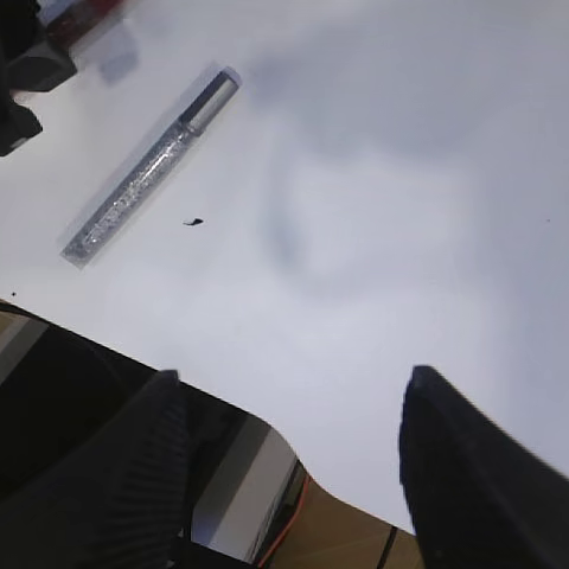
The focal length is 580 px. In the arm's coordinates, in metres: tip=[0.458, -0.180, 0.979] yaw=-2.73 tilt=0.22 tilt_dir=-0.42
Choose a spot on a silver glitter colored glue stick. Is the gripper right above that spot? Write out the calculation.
Silver glitter colored glue stick: pixel (166, 153)
Spot straight below the gripper: (338, 219)
Error right in the picture: about -0.088 m
Error up in the picture: about 0.033 m
Picture right, in the arm's axes = (cos(yaw), sin(yaw)) = (cos(-2.73), sin(-2.73)) = (-0.916, -0.400)
Picture up, in the arm's axes = (-sin(yaw), cos(yaw)) = (0.400, -0.916)
Move = error right * picture right + error up * picture up = -0.088 * (-0.916, -0.400) + 0.033 * (0.400, -0.916) = (0.094, 0.005) m
Target = tip + move = (0.458, -0.180) + (0.094, 0.005) = (0.552, -0.175) m
Distance to move = sqrt(0.094^2 + 0.005^2) = 0.094 m
Lined up (within 0.02 m)? 0.094 >= 0.02, so no
